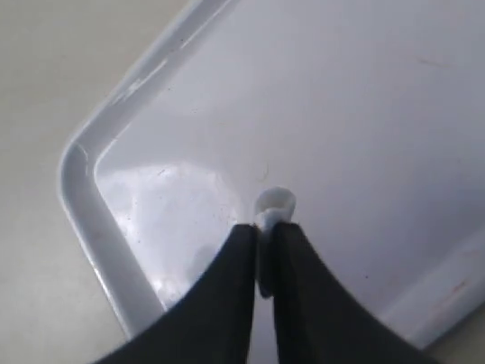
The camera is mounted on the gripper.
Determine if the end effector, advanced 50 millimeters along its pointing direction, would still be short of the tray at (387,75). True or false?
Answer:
True.
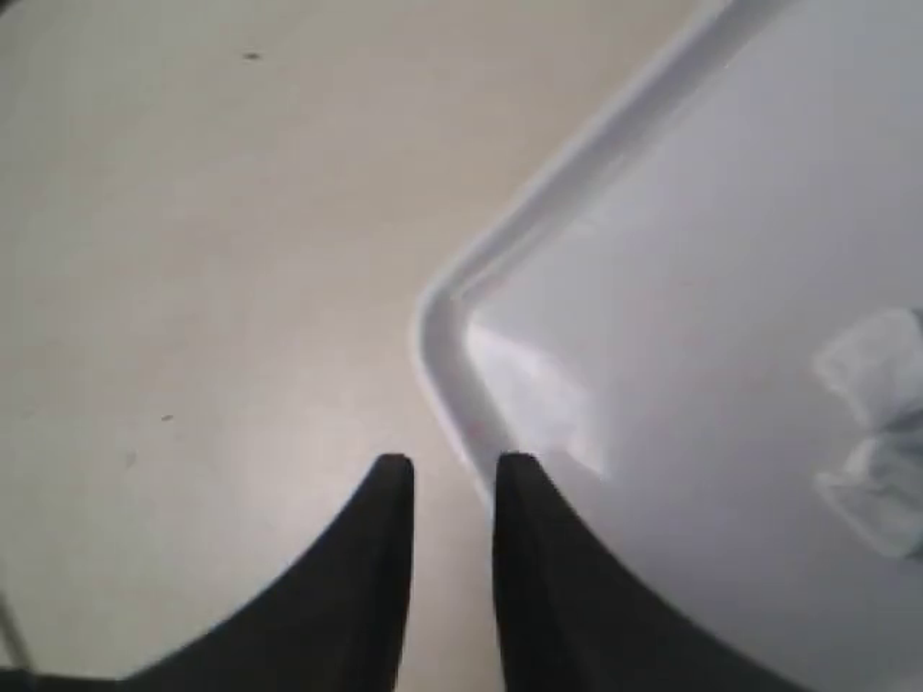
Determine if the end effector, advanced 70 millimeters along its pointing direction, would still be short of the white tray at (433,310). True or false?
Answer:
True.
